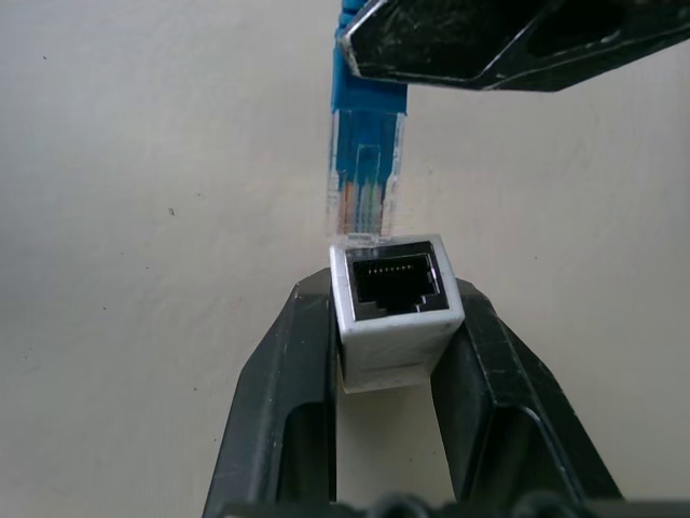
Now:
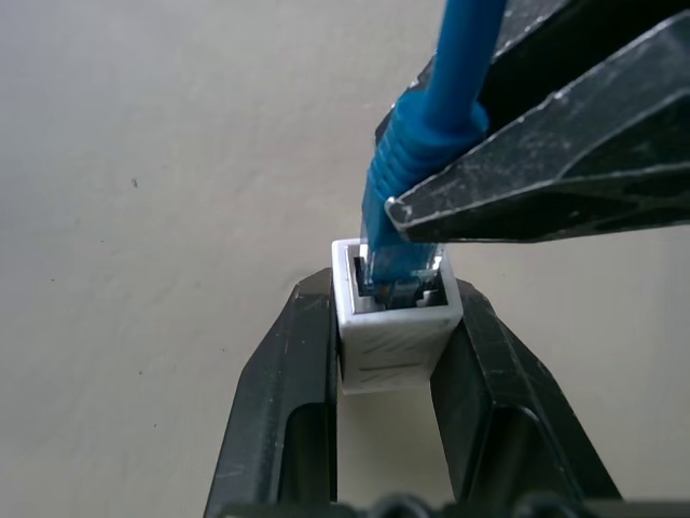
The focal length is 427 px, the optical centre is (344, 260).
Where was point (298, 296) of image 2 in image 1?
on the gripper
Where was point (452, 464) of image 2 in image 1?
on the gripper
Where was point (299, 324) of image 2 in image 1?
on the gripper
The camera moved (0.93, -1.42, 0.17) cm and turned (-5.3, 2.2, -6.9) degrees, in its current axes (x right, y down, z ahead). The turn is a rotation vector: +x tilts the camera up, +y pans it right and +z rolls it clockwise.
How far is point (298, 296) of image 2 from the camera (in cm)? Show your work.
In image 1: it moves with the camera, so can't triangulate
Depth by eye ≈ 8.2 cm
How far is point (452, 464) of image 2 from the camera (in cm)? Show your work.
In image 1: it moves with the camera, so can't triangulate
Depth by eye ≈ 7.3 cm
